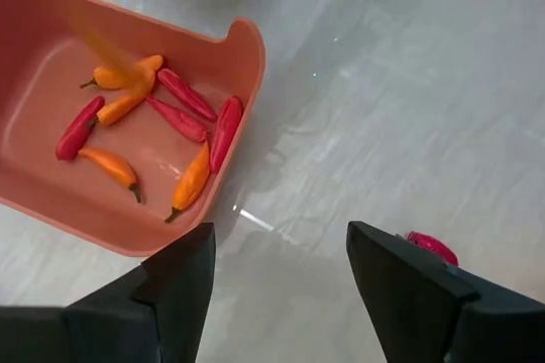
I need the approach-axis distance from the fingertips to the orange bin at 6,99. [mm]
That'd be 160 mm.
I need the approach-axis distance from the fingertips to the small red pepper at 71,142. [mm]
That'd be 139 mm.
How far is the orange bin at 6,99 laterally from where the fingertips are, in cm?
Looks like 19.9 cm left.
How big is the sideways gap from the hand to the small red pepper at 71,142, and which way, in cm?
It's 14.3 cm left.
